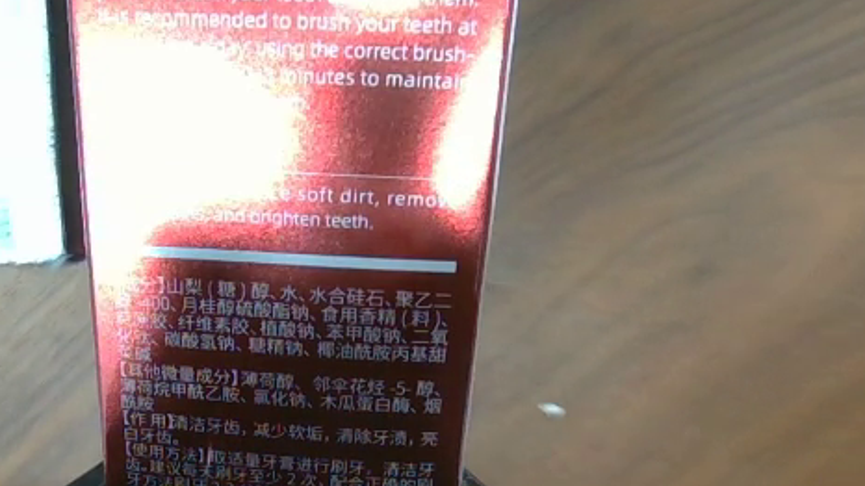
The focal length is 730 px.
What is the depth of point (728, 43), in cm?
17.4
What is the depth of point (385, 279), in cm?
10.0
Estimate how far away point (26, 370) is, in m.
0.19
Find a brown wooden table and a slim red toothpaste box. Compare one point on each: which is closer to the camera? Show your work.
Brown wooden table: at (685, 177), depth ~ 18.3 cm
Slim red toothpaste box: at (296, 364), depth ~ 10.5 cm
Compare the depths: 10.5 < 18.3
Closer: slim red toothpaste box
